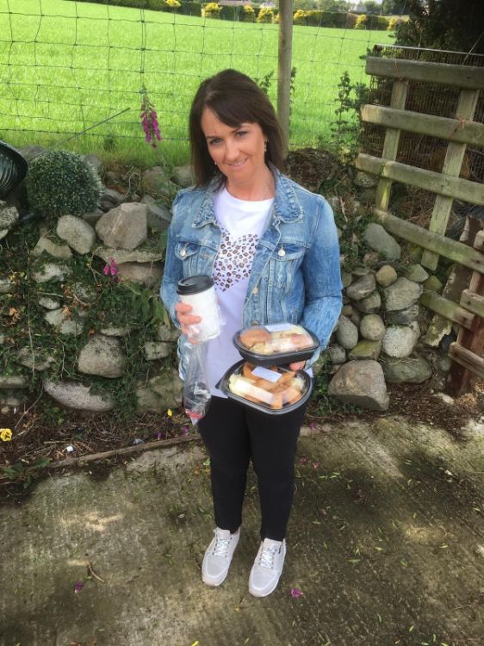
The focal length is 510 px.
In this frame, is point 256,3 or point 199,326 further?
point 256,3

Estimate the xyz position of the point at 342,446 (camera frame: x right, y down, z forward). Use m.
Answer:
(0.67, 0.83, 3.45)

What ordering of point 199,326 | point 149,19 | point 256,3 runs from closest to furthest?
point 199,326 → point 256,3 → point 149,19

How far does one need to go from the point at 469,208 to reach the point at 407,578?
9.17ft

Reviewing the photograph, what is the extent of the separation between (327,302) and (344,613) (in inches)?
59.3

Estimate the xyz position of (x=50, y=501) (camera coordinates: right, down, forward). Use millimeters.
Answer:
(-1109, 1034, 2975)

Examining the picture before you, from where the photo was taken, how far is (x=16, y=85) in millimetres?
4977

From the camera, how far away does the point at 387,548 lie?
274 cm

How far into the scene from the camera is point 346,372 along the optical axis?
3779mm

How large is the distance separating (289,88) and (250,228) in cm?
259

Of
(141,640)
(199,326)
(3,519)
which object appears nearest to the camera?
(199,326)

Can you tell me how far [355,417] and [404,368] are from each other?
606mm

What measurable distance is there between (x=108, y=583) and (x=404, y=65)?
12.6 ft

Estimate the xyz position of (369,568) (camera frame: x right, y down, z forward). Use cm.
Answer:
(65, 126, 263)

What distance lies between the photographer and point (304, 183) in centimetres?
424

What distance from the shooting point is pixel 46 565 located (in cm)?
261

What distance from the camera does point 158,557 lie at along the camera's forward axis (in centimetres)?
266

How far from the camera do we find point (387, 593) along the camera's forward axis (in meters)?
2.52

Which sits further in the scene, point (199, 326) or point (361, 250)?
point (361, 250)

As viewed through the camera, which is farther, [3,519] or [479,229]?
[479,229]

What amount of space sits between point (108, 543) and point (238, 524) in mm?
719

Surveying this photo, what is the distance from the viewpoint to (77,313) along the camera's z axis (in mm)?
3363

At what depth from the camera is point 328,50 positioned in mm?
9156
